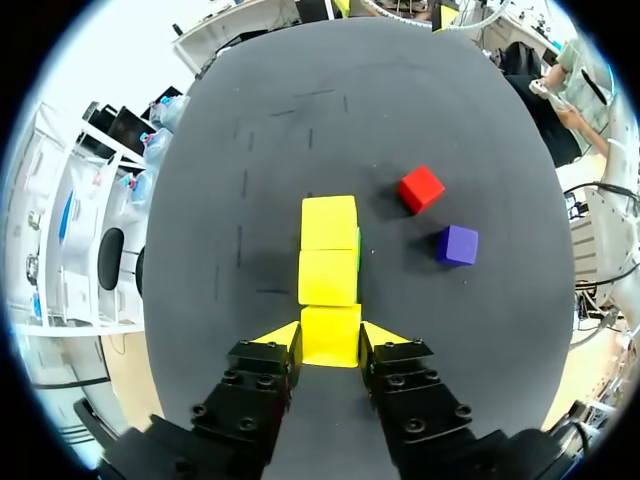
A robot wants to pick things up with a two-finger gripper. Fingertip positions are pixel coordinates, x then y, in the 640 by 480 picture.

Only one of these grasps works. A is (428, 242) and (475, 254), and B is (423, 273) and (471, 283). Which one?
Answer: A

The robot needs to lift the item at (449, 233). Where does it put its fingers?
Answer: [[426, 246], [476, 256]]

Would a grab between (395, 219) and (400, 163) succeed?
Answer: No

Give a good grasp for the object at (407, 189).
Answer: [[387, 186], [443, 209]]

